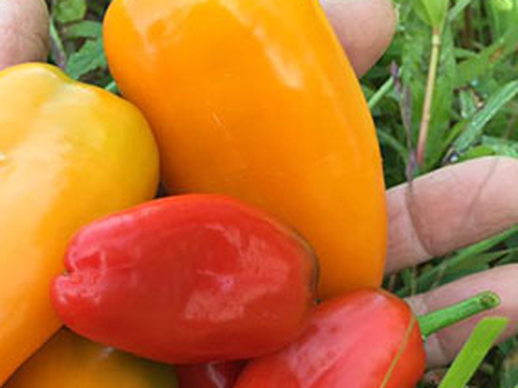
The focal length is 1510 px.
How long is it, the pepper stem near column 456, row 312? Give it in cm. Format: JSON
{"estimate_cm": 1.9}
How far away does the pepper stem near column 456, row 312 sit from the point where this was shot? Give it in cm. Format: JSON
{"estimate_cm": 34.9}
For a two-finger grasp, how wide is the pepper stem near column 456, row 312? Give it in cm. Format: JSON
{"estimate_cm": 0.4}
